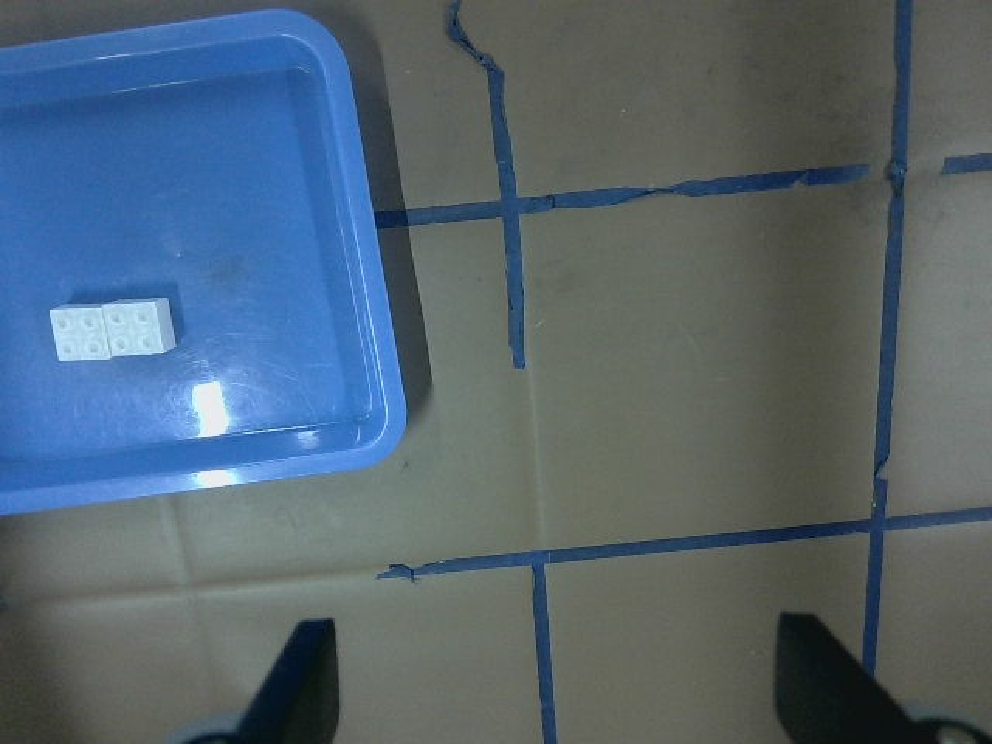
* **the block at pixel (78, 324) L/R:** left
* **fingertips to the block at pixel (78, 324) along approach axis (meters):** 0.281
* **the block at pixel (78, 324) vertical misalignment, end effector frame (meters; positive means up):** 0.056
